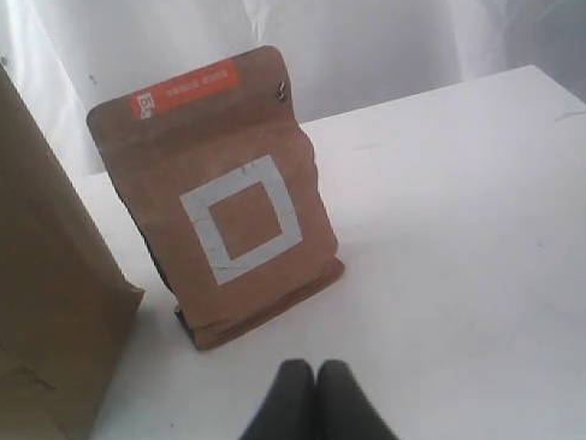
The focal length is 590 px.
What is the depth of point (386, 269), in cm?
45.4
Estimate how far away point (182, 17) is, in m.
0.772
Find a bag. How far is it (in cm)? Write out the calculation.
Pixel: (206, 152)
Endpoints: (179, 77), (274, 315)
Apparent span = sqrt((274 - 179)^2 + (315 - 77)^2) = 256 px
True span ≈ 18.0 cm
Depth = focal length * true span / apparent span = 590 * 18.0 / 256 = 41.5 cm
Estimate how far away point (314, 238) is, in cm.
42.9
